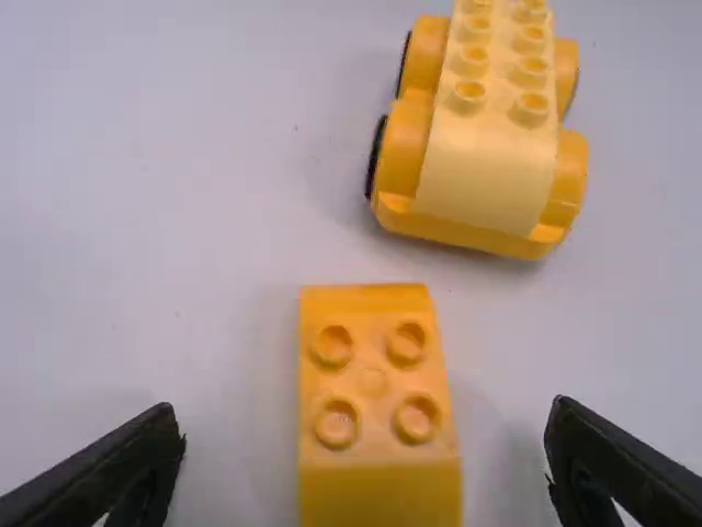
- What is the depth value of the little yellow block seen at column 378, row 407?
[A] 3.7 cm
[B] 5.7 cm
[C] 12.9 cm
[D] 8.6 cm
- [D]
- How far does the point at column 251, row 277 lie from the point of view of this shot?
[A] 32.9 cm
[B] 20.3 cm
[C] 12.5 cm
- [C]
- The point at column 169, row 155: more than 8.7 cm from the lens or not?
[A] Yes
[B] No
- [A]
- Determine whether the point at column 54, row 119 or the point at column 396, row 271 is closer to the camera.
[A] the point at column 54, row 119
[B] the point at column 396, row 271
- [B]
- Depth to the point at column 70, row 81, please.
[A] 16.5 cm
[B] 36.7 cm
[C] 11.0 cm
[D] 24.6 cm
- [A]
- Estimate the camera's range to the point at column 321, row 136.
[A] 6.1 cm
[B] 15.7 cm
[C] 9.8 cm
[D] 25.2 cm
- [B]
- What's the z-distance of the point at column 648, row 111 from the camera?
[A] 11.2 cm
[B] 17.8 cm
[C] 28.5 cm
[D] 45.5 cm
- [B]
